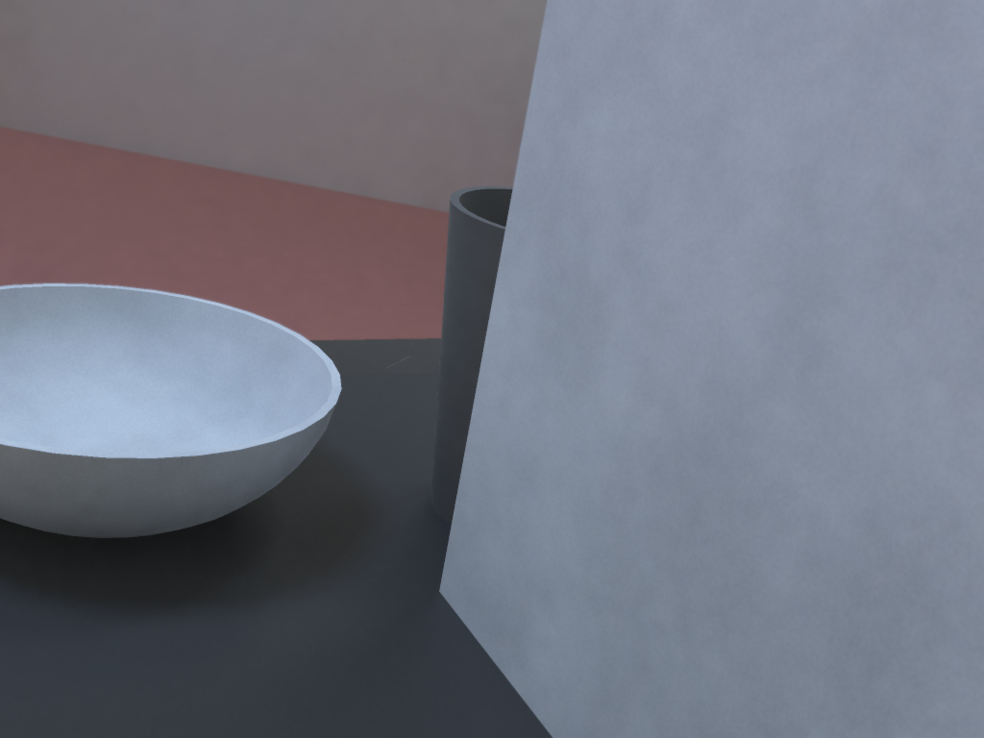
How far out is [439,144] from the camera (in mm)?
3740

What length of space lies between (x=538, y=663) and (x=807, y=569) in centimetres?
11.2

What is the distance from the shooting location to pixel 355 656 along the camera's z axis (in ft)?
1.148

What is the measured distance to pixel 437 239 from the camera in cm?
347.6

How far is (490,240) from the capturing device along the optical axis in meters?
0.389

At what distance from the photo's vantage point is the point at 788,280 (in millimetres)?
249

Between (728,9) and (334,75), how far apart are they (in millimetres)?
3560

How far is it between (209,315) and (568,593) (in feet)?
0.668

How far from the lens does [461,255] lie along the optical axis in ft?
1.316

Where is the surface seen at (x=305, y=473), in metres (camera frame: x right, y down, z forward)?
(-0.067, 0.037, 0.452)

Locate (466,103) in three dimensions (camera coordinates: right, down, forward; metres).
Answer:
(-0.075, -0.780, 3.693)

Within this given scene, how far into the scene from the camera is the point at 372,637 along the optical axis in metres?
0.361

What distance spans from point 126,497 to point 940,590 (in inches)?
8.64

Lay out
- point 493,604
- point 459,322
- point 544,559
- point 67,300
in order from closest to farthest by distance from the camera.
1. point 544,559
2. point 493,604
3. point 459,322
4. point 67,300

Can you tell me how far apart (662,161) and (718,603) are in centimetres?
9.9

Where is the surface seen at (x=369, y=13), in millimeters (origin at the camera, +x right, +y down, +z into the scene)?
(-354, -1025, 3633)

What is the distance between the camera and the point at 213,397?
45.8 centimetres

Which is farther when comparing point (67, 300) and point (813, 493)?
point (67, 300)

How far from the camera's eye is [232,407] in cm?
45.4

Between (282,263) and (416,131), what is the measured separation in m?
0.899

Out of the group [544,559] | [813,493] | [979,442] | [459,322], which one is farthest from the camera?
[459,322]

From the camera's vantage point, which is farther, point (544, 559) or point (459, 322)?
point (459, 322)
